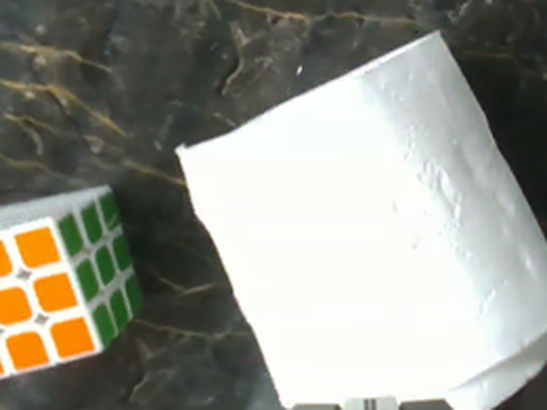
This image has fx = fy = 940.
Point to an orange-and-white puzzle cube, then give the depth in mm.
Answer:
column 28, row 287, 364 millimetres
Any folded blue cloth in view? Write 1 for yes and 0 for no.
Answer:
0
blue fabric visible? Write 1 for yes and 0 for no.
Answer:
0
